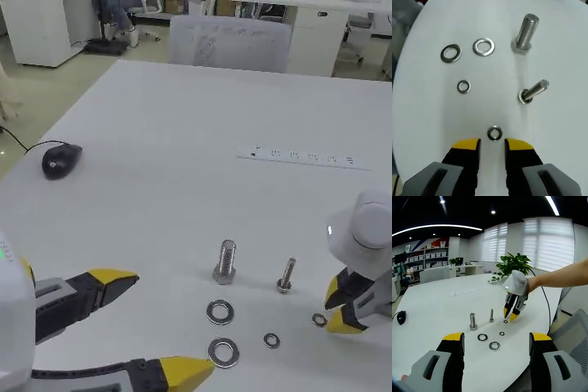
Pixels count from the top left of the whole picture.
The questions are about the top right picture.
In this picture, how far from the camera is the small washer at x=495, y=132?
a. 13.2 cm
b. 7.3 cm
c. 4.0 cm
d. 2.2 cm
a.
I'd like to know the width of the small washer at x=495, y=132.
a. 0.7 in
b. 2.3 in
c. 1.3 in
a.
